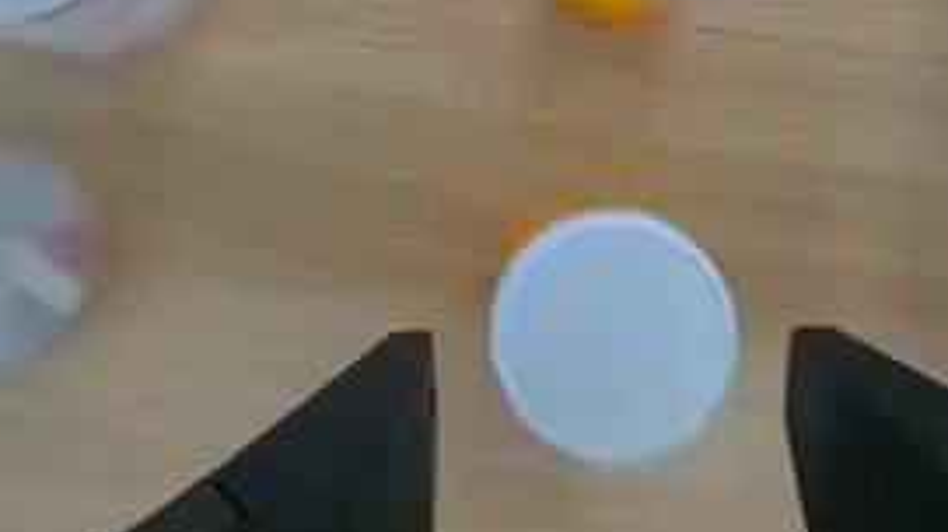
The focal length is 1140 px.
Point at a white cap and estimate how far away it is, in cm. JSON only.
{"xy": [613, 306], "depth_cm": 12.0}
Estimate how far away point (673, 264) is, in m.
0.120
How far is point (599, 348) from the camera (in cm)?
12.0
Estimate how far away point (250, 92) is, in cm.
17.7
